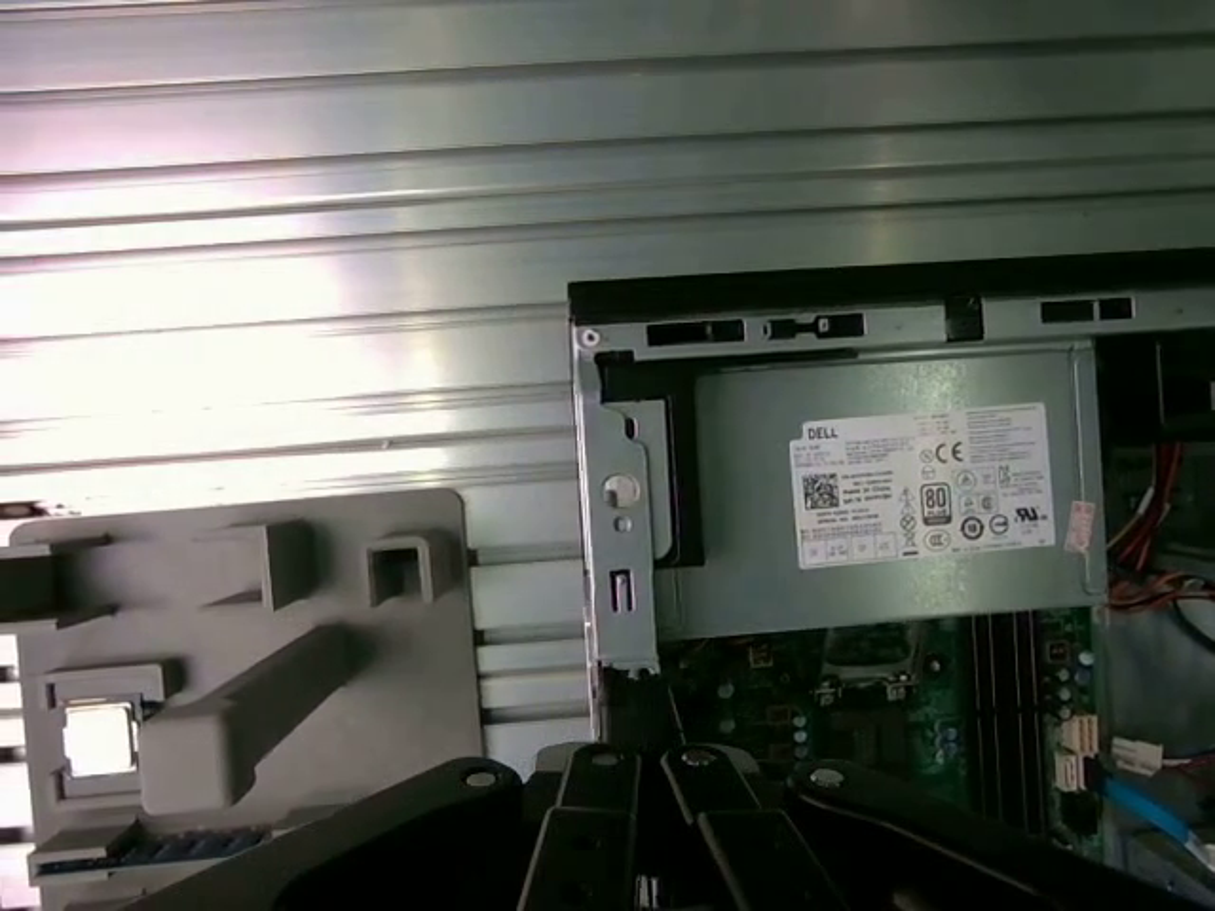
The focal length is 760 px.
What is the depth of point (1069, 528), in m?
0.22
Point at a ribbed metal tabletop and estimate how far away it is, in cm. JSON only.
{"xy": [287, 228], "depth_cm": 36.7}
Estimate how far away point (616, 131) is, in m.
0.37
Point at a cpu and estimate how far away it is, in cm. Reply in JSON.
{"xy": [101, 737], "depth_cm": 34.7}
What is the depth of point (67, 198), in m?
0.36
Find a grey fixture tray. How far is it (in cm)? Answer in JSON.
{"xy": [249, 629], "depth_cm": 36.2}
